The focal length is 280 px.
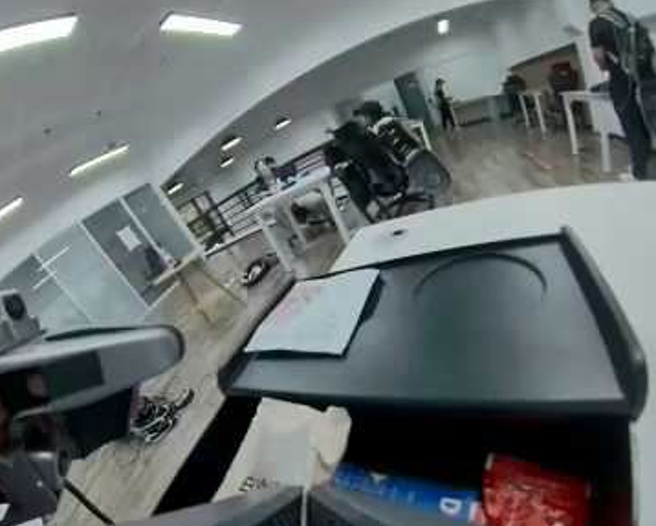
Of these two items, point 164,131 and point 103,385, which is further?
point 164,131

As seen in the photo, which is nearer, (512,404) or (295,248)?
(512,404)

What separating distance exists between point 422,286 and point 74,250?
5667 mm

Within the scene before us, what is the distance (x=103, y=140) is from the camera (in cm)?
409.1

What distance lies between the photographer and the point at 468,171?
3.36 metres

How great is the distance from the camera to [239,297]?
2.84 meters

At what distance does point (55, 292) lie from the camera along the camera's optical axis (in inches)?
132.69

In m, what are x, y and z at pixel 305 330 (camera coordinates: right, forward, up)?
(-0.016, 0.187, -0.046)

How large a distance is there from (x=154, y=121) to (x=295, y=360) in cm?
585.4

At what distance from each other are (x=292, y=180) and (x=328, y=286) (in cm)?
253.8

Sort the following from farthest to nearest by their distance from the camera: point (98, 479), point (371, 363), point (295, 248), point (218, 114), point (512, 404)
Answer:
point (218, 114)
point (295, 248)
point (98, 479)
point (371, 363)
point (512, 404)

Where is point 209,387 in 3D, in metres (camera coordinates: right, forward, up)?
(-0.804, 1.625, -0.804)

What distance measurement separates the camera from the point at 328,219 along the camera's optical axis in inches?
137.62

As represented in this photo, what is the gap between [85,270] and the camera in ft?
12.71

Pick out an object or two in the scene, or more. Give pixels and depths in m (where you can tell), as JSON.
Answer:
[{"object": "red foil packet", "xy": [537, 503], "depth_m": 0.078}, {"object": "blue packet", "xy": [402, 495]}]

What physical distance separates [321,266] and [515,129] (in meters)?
4.85

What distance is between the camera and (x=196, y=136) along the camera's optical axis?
15.227 ft

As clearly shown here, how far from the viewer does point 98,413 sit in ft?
0.41
